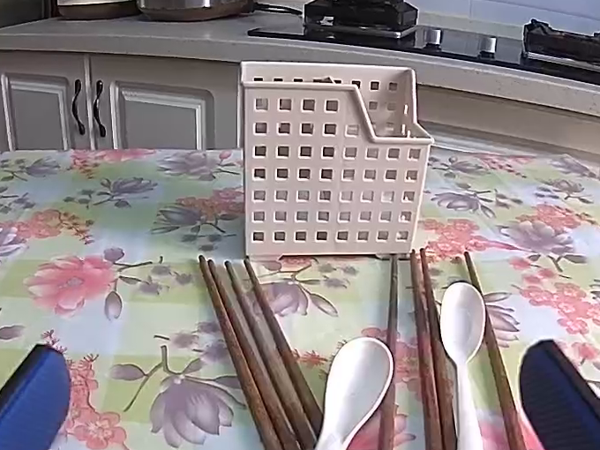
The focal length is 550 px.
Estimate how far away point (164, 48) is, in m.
1.01
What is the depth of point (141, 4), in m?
1.24
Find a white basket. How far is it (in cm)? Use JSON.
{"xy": [330, 173], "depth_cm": 42.0}
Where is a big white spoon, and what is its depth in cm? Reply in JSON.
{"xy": [339, 442], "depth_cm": 25.6}
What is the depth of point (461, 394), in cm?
30.1
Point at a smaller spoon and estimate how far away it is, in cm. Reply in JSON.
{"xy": [462, 367], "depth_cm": 32.8}
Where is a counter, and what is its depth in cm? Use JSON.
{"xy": [181, 40], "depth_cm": 99.6}
